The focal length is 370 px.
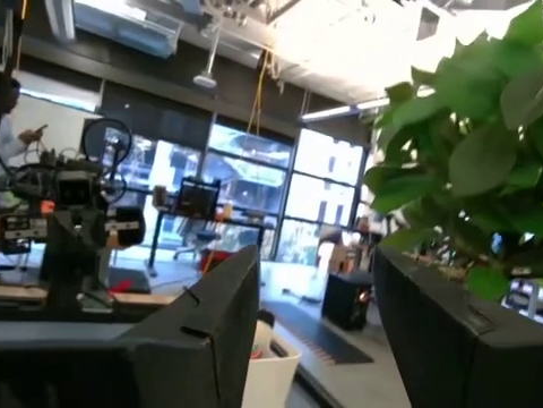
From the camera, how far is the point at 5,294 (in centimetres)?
70.7

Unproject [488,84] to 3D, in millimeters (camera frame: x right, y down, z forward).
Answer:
(106, -59, 174)

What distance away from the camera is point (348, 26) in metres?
3.553

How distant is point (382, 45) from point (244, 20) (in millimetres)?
1425

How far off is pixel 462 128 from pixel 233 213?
15.046 ft

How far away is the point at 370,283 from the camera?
368.7cm

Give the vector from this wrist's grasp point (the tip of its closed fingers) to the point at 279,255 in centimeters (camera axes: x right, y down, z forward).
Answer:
(11.0, 70.7, 512.8)

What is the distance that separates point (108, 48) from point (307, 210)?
3.216 metres

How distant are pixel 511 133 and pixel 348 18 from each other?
3.741m

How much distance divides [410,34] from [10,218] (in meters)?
3.770

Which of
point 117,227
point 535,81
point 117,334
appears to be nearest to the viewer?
point 535,81

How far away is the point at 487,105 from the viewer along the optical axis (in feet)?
0.566

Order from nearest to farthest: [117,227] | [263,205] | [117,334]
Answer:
[117,227] < [117,334] < [263,205]

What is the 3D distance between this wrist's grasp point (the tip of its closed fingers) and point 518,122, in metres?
0.115

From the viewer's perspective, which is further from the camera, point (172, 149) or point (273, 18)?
point (172, 149)

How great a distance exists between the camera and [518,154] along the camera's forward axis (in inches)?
6.57

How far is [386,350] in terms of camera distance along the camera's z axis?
3134 millimetres

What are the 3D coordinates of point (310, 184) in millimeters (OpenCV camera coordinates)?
(564, -285, 5272)

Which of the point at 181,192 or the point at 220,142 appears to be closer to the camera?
the point at 181,192

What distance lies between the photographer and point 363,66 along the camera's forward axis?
13.650 ft

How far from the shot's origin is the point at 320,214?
5347mm

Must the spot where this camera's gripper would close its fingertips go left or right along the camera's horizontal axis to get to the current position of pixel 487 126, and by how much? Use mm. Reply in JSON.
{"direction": "right", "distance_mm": 89}

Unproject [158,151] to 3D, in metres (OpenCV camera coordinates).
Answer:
(-1.404, -0.661, 4.704)

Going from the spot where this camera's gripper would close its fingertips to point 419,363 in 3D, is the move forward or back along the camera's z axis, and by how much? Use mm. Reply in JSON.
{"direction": "back", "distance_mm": 31}

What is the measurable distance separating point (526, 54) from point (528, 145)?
4.7 cm

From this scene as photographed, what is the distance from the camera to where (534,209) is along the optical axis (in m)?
0.176

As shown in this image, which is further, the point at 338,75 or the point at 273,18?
the point at 338,75
